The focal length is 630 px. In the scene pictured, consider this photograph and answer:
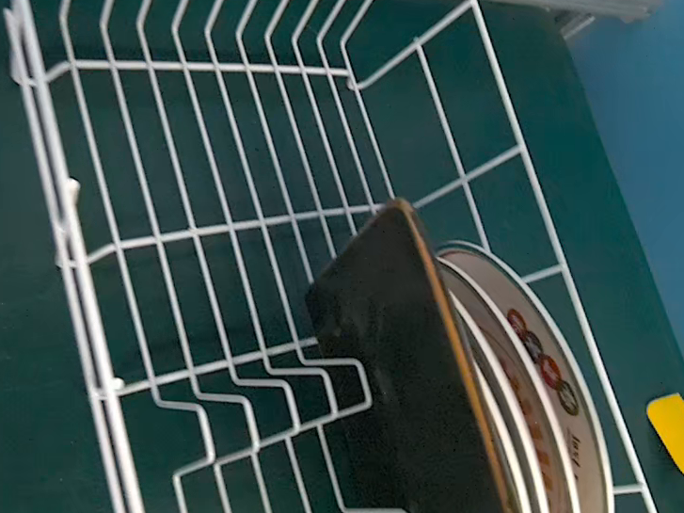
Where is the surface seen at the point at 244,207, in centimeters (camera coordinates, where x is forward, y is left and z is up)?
(43.1, 7.0, 2.9)

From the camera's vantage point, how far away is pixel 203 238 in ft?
1.33

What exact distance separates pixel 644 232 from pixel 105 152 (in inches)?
25.33

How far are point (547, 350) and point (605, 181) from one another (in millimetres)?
489

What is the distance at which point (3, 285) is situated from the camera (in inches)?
13.08

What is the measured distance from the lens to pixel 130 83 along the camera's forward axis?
408mm

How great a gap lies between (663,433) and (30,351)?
59.5 centimetres

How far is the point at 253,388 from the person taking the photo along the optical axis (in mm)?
402

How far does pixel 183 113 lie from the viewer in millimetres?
425

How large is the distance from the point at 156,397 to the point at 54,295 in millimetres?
80

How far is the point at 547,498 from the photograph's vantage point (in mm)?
274

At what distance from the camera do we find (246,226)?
42.8 cm

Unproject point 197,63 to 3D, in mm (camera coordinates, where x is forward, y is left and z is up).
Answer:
(434, 104, 123)

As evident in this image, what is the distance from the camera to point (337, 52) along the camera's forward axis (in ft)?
1.76

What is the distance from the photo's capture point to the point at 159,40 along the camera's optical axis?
0.43 m

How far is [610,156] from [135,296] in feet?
2.08

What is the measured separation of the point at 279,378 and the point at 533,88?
0.46 m

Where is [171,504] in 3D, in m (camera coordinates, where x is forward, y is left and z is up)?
(0.354, 0.100, -0.133)
